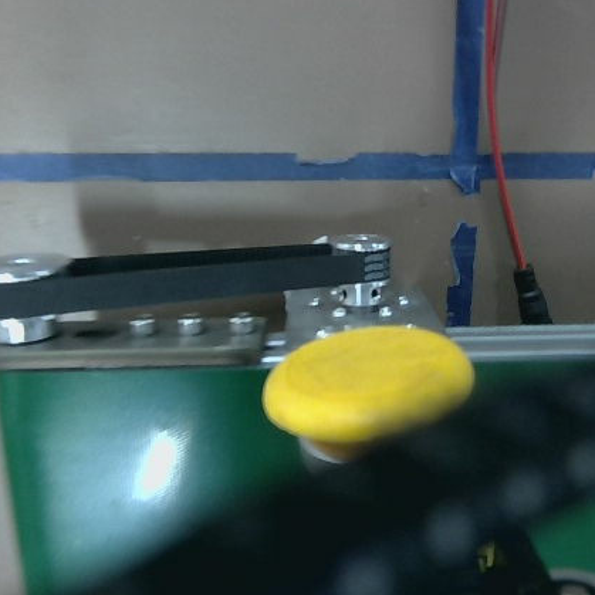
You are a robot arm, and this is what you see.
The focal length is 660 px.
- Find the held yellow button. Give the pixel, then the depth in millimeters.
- 368,382, 158 millimetres
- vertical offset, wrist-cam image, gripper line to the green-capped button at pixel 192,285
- I can't answer that: there isn't a green-capped button in the photo.
